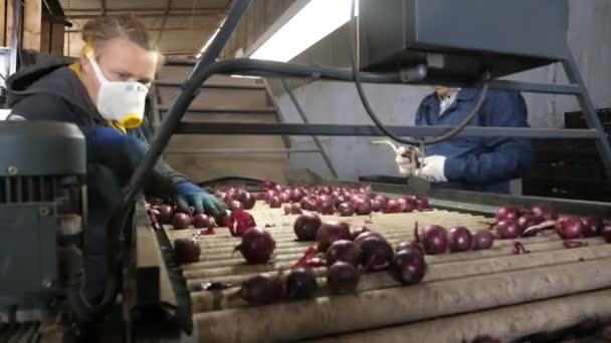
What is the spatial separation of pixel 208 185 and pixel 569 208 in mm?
2780

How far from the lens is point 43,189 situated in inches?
33.5

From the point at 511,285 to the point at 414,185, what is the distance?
188 centimetres

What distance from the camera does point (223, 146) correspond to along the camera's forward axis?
4398 millimetres

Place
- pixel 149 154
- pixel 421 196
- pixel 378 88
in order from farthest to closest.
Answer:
1. pixel 378 88
2. pixel 421 196
3. pixel 149 154

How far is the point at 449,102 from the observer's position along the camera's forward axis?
10.2ft

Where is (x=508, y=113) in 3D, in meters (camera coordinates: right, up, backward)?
(1.14, 0.32, -2.77)

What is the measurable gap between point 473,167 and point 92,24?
7.02 feet

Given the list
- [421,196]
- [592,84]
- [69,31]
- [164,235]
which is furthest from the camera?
[69,31]

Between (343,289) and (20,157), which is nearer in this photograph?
(20,157)

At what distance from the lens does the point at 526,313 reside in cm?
114

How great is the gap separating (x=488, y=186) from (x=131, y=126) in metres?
2.13

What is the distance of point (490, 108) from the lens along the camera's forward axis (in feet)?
9.23

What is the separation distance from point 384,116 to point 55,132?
6.81 metres

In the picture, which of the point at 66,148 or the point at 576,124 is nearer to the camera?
the point at 66,148

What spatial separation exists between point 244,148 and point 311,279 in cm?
344

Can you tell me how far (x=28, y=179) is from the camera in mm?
836

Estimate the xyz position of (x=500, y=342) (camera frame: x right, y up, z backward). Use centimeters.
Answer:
(43, -37, -108)

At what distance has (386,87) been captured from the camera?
7.39 meters

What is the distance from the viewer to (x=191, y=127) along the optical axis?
1.34m

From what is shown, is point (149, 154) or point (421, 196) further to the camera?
point (421, 196)

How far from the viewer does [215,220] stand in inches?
84.8

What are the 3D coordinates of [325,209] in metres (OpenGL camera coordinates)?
(0.10, -0.19, -2.42)
